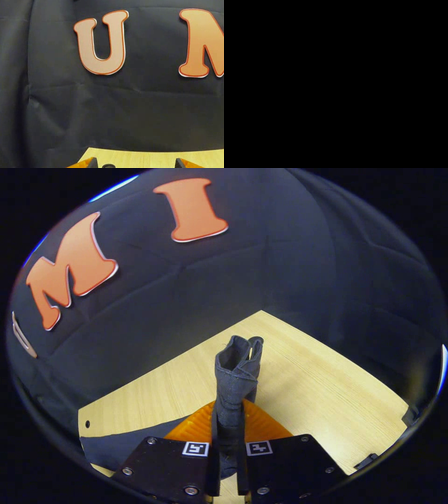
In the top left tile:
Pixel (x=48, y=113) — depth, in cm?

Depth: 76.0 cm.

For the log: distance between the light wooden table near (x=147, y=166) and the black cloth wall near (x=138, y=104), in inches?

Best guess: 11.4 in.

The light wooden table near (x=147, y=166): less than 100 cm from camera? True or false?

true

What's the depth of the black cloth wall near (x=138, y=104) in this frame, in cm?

The camera is 58.7 cm from the black cloth wall near (x=138, y=104).

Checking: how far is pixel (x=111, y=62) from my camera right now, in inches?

The depth is 24.1 in.

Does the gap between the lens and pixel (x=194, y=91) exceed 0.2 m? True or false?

true

